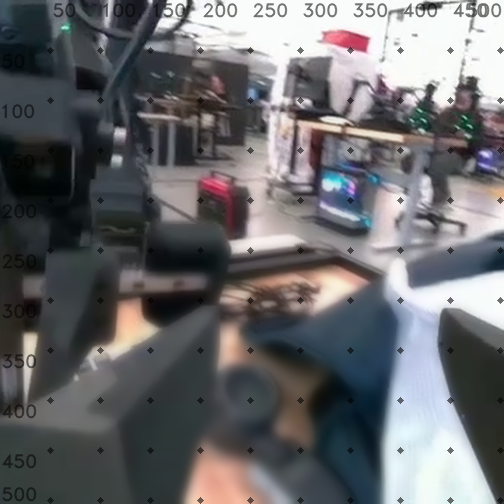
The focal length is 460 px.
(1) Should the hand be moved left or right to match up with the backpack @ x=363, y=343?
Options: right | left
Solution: right
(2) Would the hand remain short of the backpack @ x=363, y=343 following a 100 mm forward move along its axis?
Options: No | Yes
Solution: Yes
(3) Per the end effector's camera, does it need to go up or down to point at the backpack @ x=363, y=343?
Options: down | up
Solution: down
